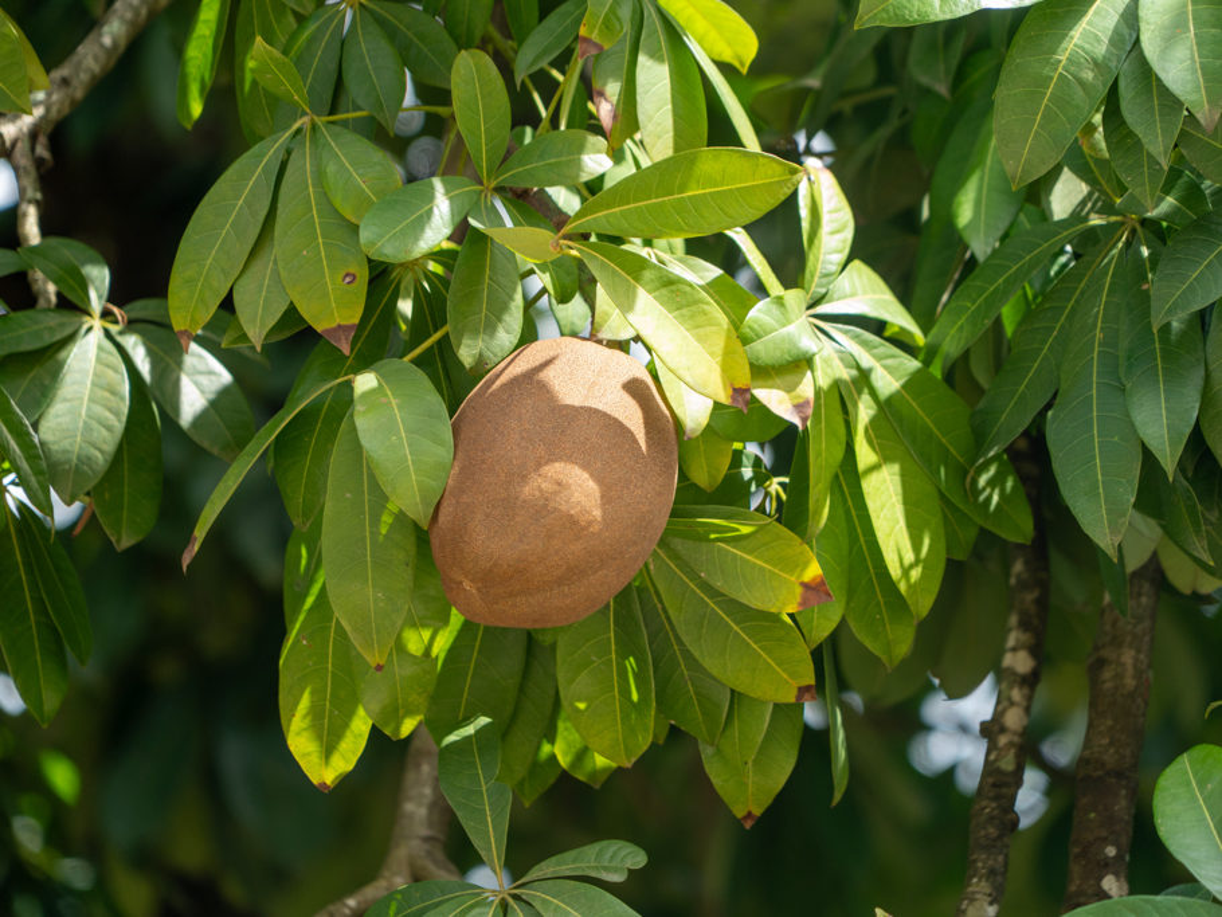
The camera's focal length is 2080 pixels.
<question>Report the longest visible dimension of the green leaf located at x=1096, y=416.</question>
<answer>approx. 162 mm</answer>
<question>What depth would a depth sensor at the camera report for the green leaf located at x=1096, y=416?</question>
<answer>approx. 1174 mm</answer>
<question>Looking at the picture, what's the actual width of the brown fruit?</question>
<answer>approx. 113 mm</answer>
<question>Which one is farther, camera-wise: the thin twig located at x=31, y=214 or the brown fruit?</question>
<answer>the thin twig</answer>
